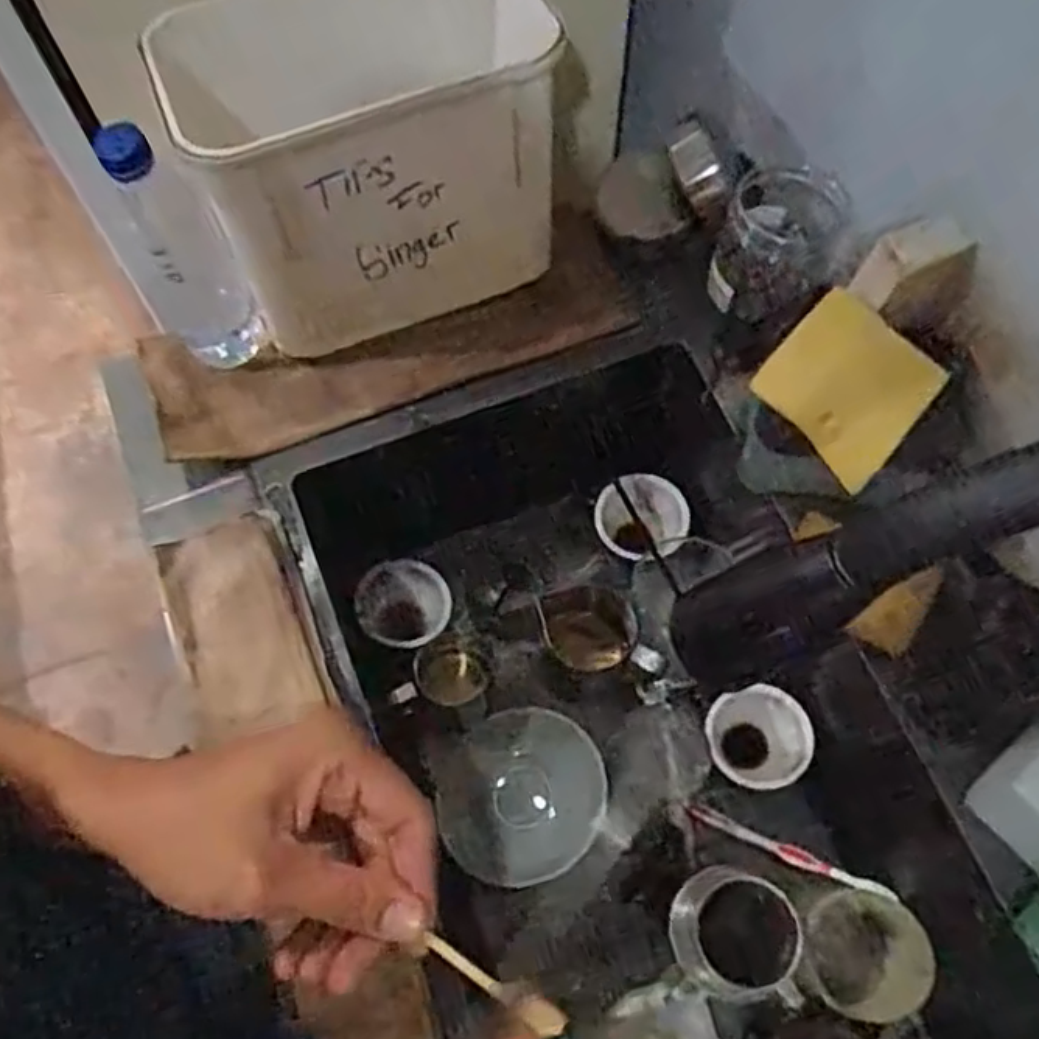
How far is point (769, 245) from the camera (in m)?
0.666
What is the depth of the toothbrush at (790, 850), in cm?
74.0
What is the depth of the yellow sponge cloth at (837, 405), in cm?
58.9
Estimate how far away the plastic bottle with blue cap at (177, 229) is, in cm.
65.8
